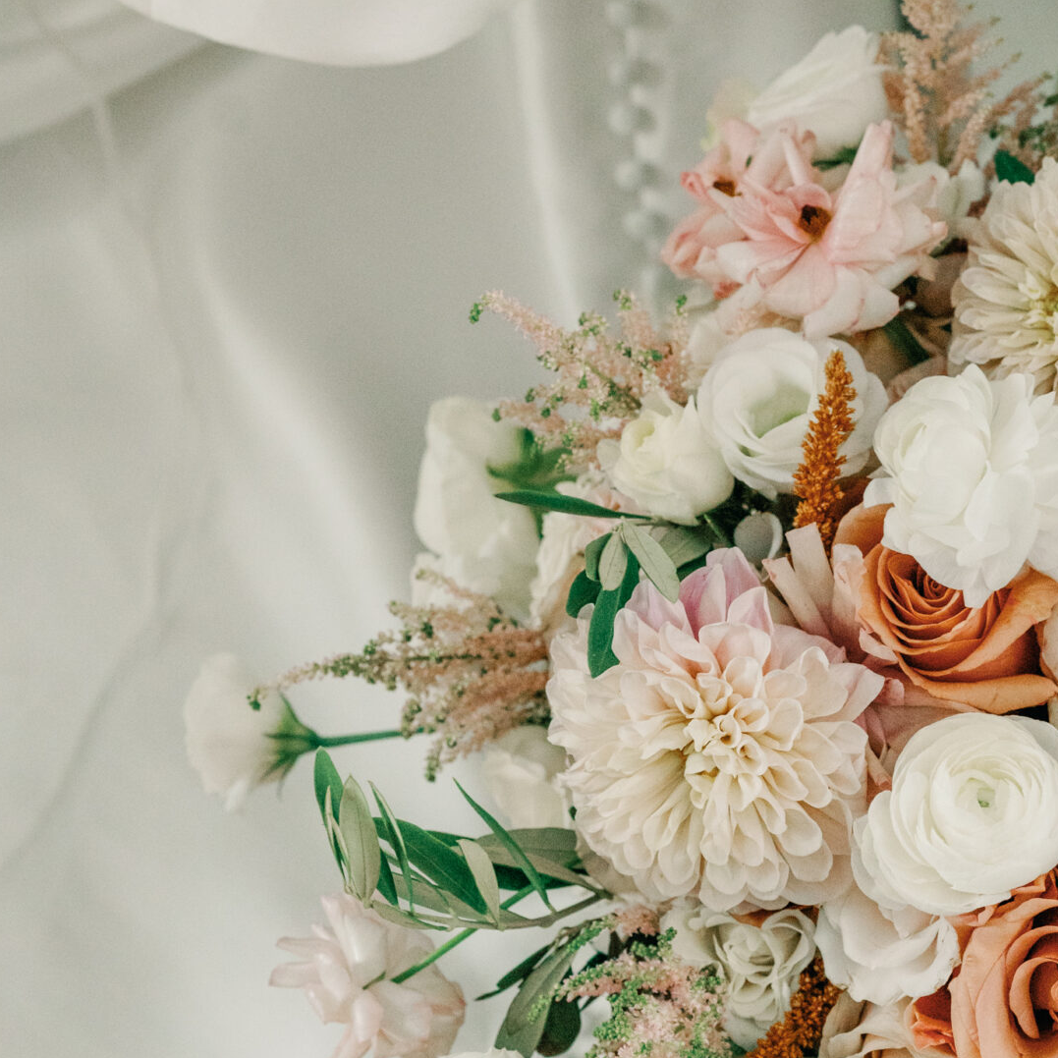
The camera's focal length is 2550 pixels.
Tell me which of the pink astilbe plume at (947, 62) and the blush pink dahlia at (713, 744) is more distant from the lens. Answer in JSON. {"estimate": "pink astilbe plume"}
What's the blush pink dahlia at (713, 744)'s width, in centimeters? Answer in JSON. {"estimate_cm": 8}
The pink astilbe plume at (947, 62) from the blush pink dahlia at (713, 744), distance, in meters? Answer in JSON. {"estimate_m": 0.22}
